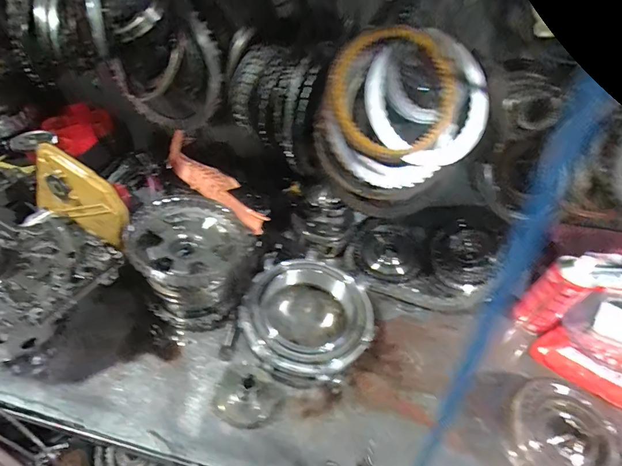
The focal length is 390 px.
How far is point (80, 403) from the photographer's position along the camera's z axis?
24.54 inches

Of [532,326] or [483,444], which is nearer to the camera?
[483,444]

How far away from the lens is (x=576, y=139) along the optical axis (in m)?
0.645

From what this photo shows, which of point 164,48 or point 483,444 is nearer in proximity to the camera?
point 483,444

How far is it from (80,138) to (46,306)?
63.4cm

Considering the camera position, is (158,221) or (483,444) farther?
(158,221)

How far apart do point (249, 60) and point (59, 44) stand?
0.427 m

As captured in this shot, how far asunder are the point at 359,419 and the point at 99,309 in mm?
513

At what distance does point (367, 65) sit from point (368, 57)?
0.011 metres

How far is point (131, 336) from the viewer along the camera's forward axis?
74.3 centimetres

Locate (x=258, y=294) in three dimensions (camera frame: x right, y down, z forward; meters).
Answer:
(-0.097, 0.113, 0.721)

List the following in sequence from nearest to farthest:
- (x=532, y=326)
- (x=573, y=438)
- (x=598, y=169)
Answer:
(x=573, y=438) → (x=598, y=169) → (x=532, y=326)

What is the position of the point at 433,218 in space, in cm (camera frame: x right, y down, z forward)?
(28.0, -3.2, 89.9)

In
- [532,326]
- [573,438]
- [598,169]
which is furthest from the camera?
[532,326]

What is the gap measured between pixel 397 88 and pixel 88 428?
0.661 metres

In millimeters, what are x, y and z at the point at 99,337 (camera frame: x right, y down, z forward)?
(-385, 190, 715)

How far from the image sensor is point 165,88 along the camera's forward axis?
721 mm

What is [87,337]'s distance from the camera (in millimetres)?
705

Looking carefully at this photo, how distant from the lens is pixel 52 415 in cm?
60.6

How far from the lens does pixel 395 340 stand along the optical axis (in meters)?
0.757

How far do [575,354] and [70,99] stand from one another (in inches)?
53.24

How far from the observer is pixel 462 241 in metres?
0.810

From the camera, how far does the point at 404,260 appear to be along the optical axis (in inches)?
33.39
